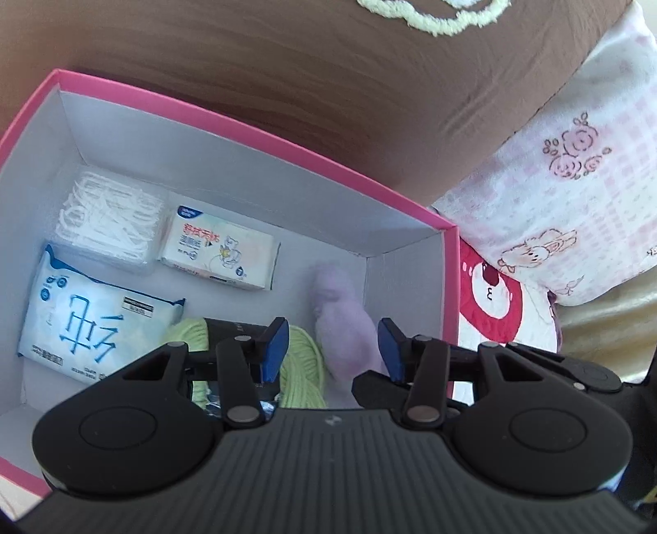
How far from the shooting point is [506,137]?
0.715 feet

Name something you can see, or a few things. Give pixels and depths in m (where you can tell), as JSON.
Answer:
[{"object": "green yarn ball", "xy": [300, 370], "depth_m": 0.166}, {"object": "small tissue packet", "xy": [218, 251], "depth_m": 0.206}, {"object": "pink box", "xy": [246, 127], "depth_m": 0.143}, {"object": "blurred lilac soft cloth", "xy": [345, 329]}, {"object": "floral pillow", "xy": [575, 185], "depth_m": 0.260}, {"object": "blue-and-white wipes pack", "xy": [90, 321], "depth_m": 0.148}]

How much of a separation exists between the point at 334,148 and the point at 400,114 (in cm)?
5.0

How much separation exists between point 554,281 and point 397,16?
54.1 cm

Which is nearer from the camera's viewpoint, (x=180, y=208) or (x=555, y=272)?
(x=180, y=208)

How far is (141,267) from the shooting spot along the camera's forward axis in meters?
0.180

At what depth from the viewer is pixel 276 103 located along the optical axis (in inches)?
6.39

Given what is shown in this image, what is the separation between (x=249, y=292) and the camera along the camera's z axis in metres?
0.229

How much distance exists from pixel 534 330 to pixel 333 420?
0.551m

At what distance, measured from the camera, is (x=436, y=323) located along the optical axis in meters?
0.200

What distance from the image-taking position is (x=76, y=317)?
14.3 cm

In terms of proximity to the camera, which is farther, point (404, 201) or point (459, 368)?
point (404, 201)

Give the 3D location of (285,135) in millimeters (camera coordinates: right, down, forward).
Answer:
(-29, -74, 182)

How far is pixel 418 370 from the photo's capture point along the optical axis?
0.082m

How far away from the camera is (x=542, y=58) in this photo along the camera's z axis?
0.142m

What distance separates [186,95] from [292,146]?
7.1 centimetres

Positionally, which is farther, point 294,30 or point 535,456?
point 294,30

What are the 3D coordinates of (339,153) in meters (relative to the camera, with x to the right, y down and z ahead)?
(0.006, -0.068, 0.202)
